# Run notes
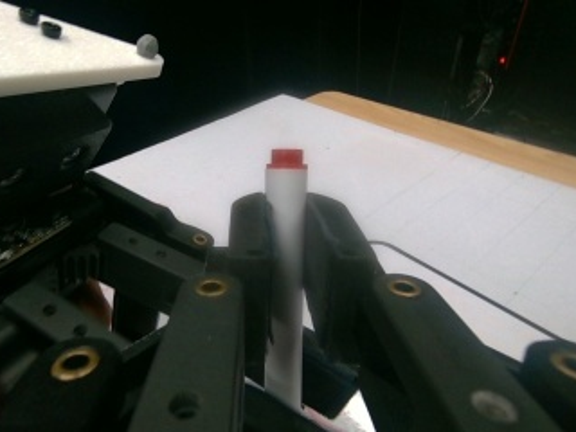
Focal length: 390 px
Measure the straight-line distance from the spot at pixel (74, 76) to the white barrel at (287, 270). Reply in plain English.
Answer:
2.8 inches
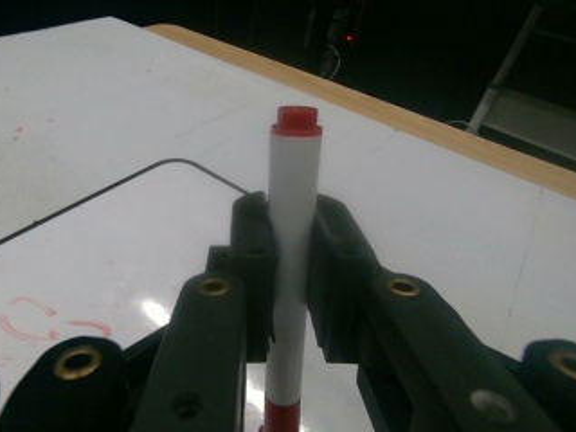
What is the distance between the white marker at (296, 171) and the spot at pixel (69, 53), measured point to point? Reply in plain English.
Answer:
It comes to 15.7 inches.
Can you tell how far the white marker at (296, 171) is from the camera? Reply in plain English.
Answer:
It's roughly 3.5 inches from the lens.
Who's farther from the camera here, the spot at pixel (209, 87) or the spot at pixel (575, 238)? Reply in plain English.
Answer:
The spot at pixel (209, 87) sits farther back.
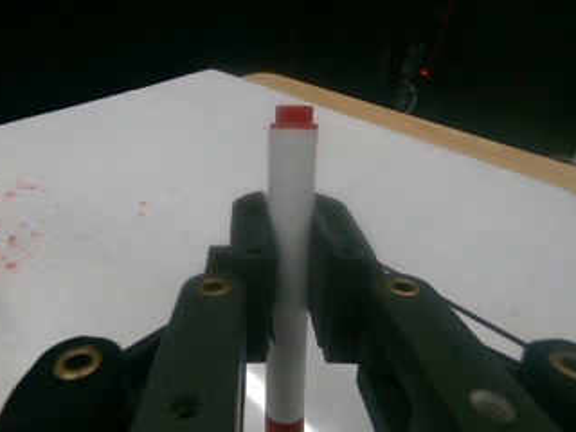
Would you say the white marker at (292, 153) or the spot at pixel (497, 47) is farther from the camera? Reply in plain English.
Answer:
The spot at pixel (497, 47) is the farther one.
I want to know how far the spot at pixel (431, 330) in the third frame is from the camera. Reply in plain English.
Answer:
About 2.5 inches.
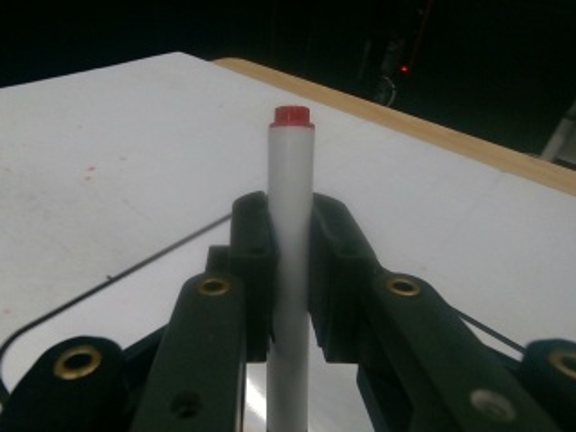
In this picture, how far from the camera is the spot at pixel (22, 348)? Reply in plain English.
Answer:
Its depth is about 5.6 inches.
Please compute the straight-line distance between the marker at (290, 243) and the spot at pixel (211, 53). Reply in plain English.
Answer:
Estimated: 52.7 inches.
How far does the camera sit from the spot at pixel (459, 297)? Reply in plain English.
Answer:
Roughly 7.9 inches.
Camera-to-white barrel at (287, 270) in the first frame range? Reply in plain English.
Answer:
Somewhere near 4.4 inches.
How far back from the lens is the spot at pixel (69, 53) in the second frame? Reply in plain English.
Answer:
Estimated at 14.9 inches.
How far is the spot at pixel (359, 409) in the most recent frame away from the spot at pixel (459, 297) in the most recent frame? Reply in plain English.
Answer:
About 3.4 inches, straight-line.
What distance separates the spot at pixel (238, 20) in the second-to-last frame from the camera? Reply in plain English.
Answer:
The depth is 47.6 inches.
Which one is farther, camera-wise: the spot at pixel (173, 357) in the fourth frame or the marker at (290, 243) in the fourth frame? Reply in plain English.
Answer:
The farther one is the marker at (290, 243) in the fourth frame.
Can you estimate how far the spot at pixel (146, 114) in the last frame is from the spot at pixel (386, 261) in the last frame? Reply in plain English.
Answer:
I get 9.4 inches.
